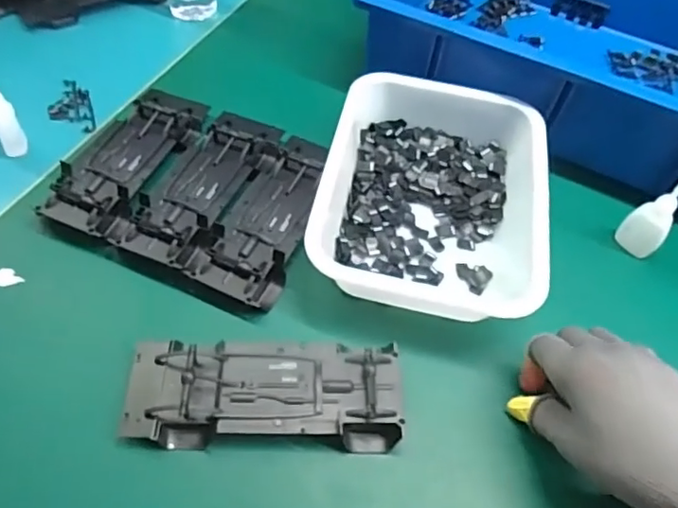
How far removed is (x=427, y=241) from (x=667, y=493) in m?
0.264

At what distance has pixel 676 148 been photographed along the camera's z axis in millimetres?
531

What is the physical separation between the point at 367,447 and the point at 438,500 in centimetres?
5.9

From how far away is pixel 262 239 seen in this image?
48.1cm

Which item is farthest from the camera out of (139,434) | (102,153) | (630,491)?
(102,153)

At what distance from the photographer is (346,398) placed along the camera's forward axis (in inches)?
16.04

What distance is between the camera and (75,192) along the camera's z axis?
0.482m

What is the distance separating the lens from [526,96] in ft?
1.799

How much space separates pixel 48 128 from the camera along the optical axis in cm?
57.4

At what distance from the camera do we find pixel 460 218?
1.743 ft

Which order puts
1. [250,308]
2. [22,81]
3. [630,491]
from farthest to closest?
[22,81] → [250,308] → [630,491]

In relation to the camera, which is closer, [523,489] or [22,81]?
[523,489]

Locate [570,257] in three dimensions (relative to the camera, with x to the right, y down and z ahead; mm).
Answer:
(220, 3, 548)

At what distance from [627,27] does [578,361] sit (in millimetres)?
566

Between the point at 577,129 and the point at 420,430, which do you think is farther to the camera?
the point at 577,129

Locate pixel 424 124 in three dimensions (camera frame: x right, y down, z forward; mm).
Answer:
(88, -134, 585)

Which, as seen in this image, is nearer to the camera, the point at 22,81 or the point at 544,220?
the point at 544,220

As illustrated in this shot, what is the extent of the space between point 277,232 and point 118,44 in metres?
0.366

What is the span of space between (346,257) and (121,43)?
41.6cm

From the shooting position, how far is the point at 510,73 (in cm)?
54.0

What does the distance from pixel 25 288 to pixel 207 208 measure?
0.162 metres

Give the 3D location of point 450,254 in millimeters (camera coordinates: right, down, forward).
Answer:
(100, 0, 514)

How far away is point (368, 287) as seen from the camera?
44.9cm
